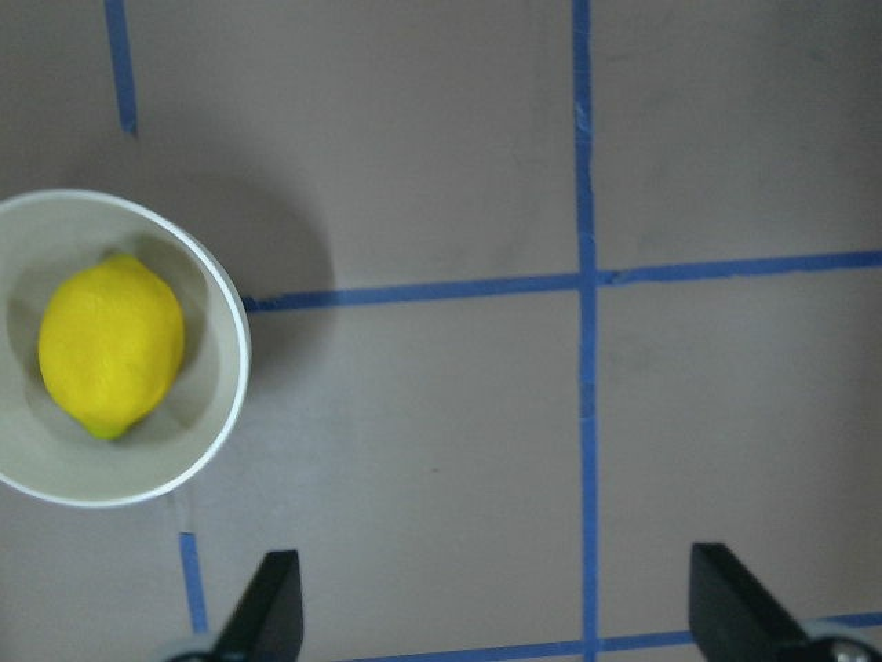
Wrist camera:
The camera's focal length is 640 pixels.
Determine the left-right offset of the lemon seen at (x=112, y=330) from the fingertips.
6.7 in to the left

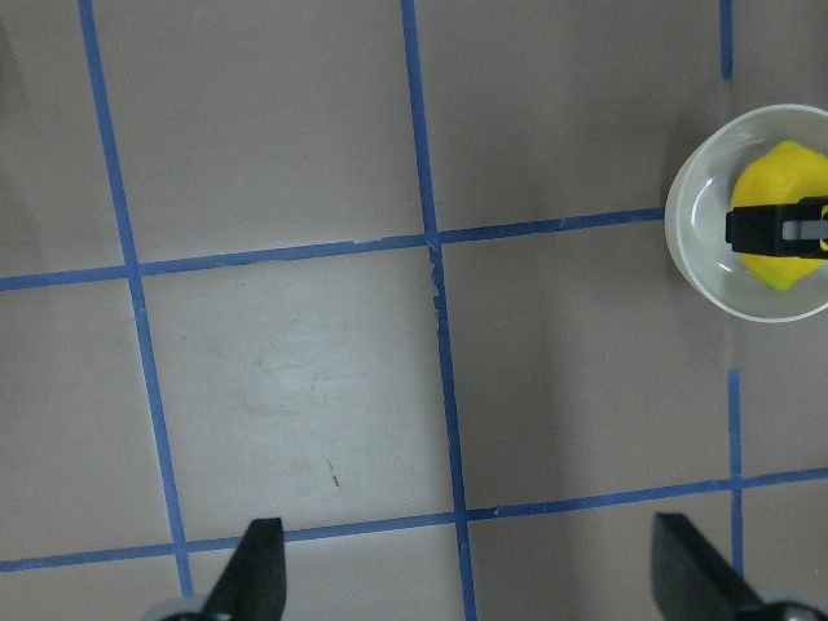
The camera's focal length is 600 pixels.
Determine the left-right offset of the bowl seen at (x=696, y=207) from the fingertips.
8.1 in to the right

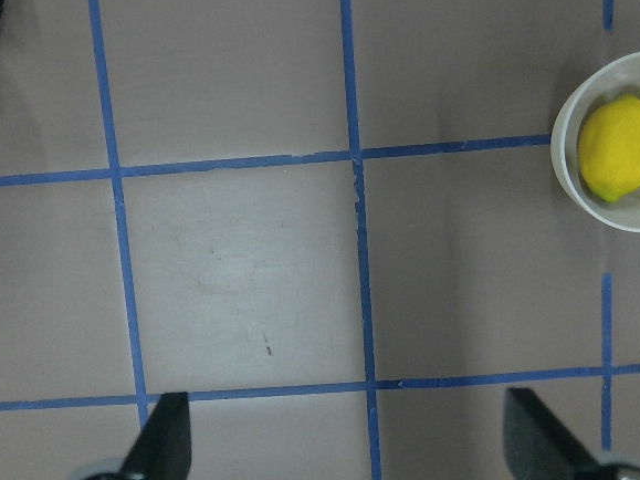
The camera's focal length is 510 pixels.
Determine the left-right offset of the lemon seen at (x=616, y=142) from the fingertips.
10.0 in to the right

